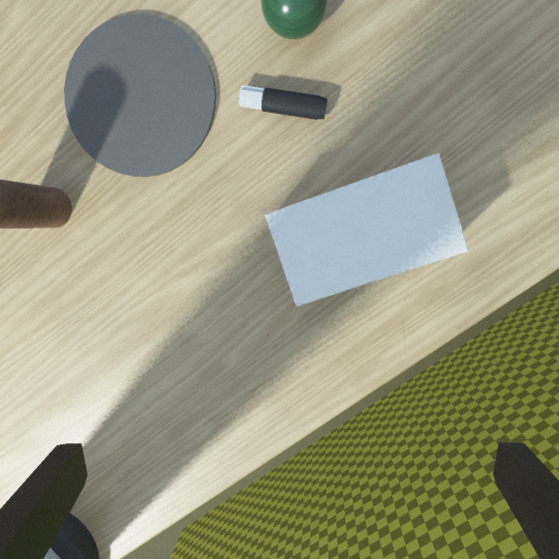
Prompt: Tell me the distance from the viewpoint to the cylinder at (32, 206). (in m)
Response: Approx. 0.264 metres

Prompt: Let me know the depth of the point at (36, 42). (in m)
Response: Approx. 0.294 metres

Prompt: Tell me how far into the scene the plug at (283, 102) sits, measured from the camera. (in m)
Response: Approx. 0.271 metres

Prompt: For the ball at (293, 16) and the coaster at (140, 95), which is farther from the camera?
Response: The coaster

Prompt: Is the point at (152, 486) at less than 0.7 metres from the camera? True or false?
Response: True

